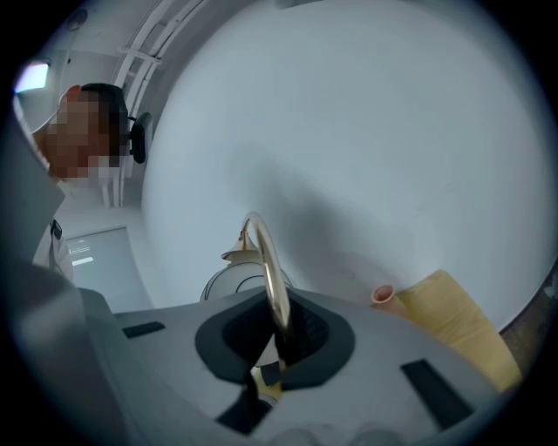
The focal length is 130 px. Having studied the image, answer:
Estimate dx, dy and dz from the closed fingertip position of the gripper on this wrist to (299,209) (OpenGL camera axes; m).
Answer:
(0.064, 0.083, -0.267)

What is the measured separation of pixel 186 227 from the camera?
664mm

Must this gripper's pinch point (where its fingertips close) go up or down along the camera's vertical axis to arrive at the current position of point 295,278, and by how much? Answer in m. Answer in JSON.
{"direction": "down", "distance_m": 0.135}

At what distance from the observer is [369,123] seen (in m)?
0.254

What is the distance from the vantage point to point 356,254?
1.032 ft

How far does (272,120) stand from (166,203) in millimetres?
897

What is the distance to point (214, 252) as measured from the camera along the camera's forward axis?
56.8cm

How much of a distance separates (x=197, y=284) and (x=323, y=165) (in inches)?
35.87

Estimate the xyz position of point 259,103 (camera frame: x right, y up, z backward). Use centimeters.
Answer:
(-7.3, 42.2, -38.0)

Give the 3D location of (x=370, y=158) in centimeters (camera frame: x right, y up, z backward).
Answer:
(22.8, 15.4, -27.2)

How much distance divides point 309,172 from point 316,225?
0.488 ft

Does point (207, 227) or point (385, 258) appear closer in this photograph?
point (385, 258)

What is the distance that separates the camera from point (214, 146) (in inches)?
19.44

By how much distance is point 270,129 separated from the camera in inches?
14.88

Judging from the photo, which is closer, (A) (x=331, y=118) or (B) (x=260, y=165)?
(A) (x=331, y=118)

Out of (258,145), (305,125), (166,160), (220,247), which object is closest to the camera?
(305,125)

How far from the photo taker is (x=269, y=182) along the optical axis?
0.403 meters

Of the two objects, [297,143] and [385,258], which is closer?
[385,258]

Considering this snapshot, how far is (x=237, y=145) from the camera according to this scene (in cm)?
44.0

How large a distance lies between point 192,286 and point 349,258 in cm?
93.9

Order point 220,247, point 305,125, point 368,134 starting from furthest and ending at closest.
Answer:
point 220,247 > point 305,125 > point 368,134

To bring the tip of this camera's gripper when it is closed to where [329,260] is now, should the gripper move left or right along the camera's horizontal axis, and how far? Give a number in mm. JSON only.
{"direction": "right", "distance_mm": 147}

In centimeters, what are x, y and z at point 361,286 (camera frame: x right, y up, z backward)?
(22.9, -18.6, -31.1)

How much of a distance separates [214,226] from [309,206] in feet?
1.388

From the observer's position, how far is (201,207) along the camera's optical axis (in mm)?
575

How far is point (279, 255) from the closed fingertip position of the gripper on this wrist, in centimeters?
31.6

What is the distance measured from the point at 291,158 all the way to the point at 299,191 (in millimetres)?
102
